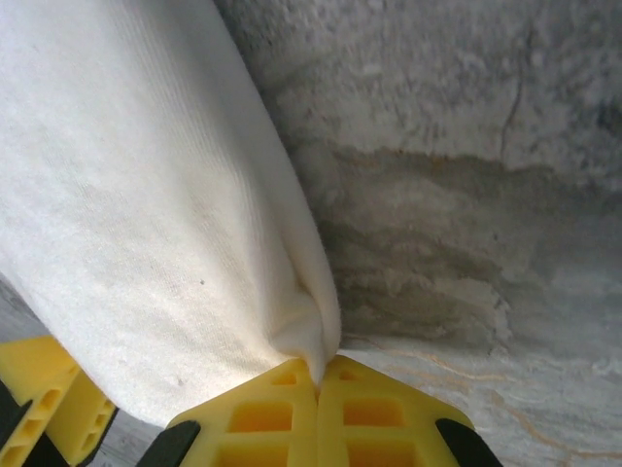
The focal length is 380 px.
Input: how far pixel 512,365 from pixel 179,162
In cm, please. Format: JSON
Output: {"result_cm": 8.4}
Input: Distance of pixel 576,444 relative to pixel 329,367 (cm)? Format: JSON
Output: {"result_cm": 5.9}
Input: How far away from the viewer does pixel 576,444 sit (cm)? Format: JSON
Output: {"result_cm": 8.6}
